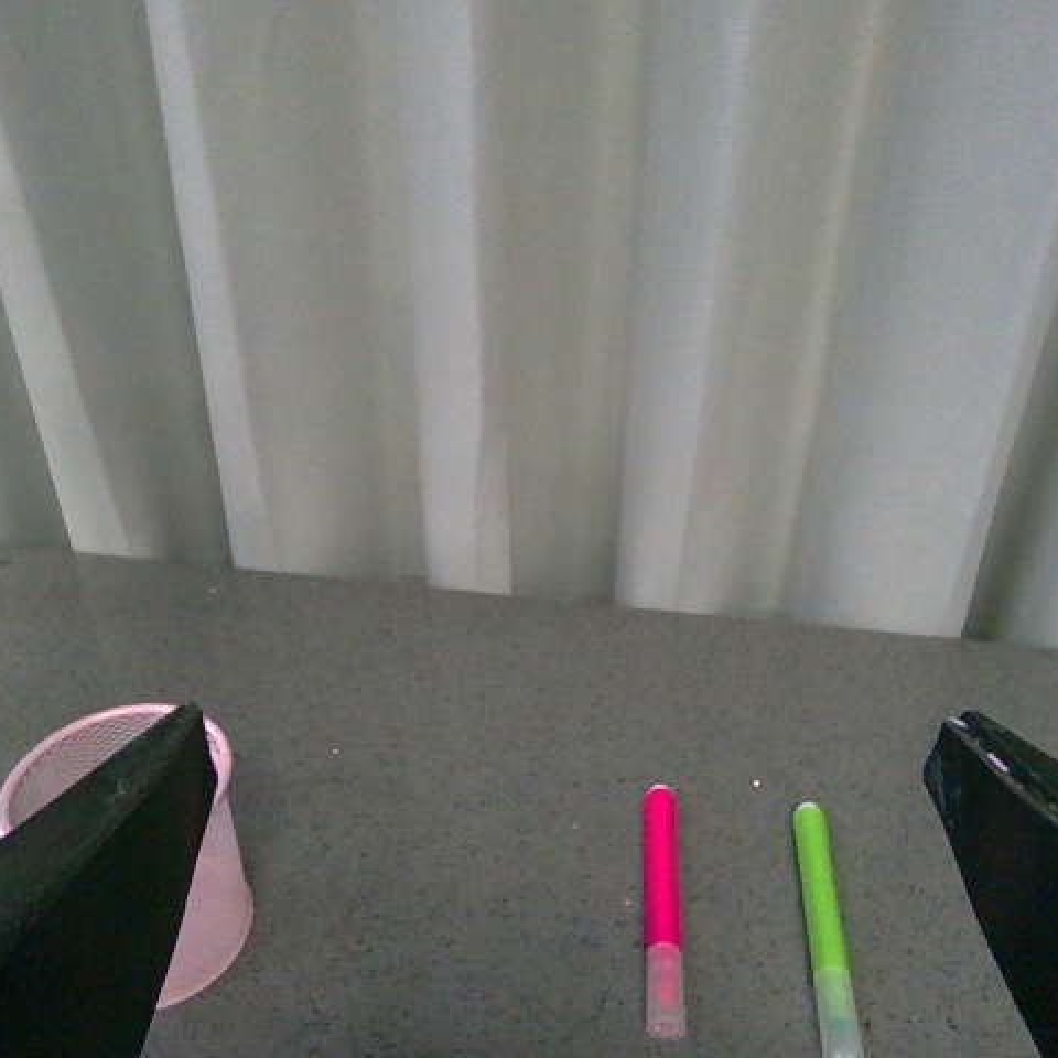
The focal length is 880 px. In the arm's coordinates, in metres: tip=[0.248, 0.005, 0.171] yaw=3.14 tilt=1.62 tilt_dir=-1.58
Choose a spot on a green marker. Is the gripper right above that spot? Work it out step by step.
Green marker: pixel (840, 986)
Where the gripper would land: below the image
Offset right in the image ≈ 0.134 m
Offset up in the image ≈ 0.161 m
Image right, in the arm's axes = (cos(yaw), sin(yaw)) = (cos(3.14), sin(3.14)) = (-1.000, 0.002)
Image up, in the arm's axes = (-sin(yaw), cos(yaw)) = (-0.002, -1.000)
Move = offset right × image right + offset up × image up = 0.134 × (-1.000, 0.002) + 0.161 × (-0.002, -1.000) = (-0.134, -0.161) m
Goal = tip + move = (0.248, 0.005) + (-0.134, -0.161) = (0.114, -0.156) m
Length of the move = √((-0.134)² + (-0.161)²) = 0.209 m
Lined up (within 0.02 m)? 0.209 ≥ 0.02, so no
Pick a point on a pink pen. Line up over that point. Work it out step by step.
Pink pen: pixel (657, 814)
Where the gripper would land: below the image
Offset right in the image ≈ 0.074 m
Offset up in the image ≈ 0.259 m
Image right, in the arm's axes = (cos(yaw), sin(yaw)) = (cos(3.14), sin(3.14)) = (-1.000, 0.002)
Image up, in the arm's axes = (-sin(yaw), cos(yaw)) = (-0.002, -1.000)
Move = offset right × image right + offset up × image up = 0.074 × (-1.000, 0.002) + 0.259 × (-0.002, -1.000) = (-0.075, -0.259) m
Goal = tip + move = (0.248, 0.005) + (-0.075, -0.259) = (0.173, -0.254) m
Length of the move = √((-0.075)² + (-0.259)²) = 0.270 m
Lined up before moving (within 0.02 m)? 0.270 ≥ 0.02, so no
